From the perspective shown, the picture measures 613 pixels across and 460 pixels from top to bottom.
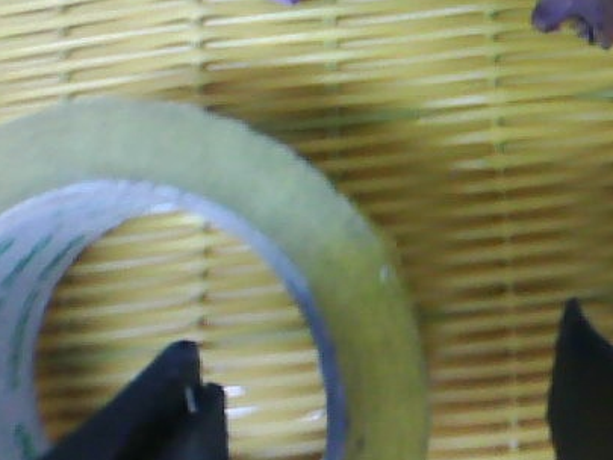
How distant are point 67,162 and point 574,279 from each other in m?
0.11

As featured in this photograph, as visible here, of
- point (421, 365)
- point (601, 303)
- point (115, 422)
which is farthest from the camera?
point (601, 303)

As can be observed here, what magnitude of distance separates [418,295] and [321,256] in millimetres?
55

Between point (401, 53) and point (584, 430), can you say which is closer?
point (584, 430)

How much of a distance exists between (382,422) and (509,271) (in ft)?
0.20

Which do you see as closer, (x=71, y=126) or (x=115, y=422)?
(x=115, y=422)

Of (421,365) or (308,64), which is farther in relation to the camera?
(308,64)

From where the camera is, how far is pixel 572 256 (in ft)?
0.57

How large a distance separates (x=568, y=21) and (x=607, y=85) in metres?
0.02

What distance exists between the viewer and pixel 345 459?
0.428 ft

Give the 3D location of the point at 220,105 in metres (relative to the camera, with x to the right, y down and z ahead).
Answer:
(-0.021, -0.031, 0.184)

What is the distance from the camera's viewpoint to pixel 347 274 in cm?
13.0

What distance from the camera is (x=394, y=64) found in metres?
0.18

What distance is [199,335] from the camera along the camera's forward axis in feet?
0.61

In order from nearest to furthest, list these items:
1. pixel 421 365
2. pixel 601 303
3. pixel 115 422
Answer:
pixel 115 422
pixel 421 365
pixel 601 303

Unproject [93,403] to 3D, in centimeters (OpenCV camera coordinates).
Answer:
(-5.2, 4.2, 19.1)

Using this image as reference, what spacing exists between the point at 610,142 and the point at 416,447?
0.292ft

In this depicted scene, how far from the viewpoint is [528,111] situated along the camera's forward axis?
0.569 ft

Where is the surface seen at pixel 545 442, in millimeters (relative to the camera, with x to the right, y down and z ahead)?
(56, 50, 175)

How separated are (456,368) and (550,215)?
0.140 feet

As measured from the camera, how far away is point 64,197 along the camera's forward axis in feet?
0.46

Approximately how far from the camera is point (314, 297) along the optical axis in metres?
0.13

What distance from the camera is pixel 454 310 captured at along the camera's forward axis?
0.583ft
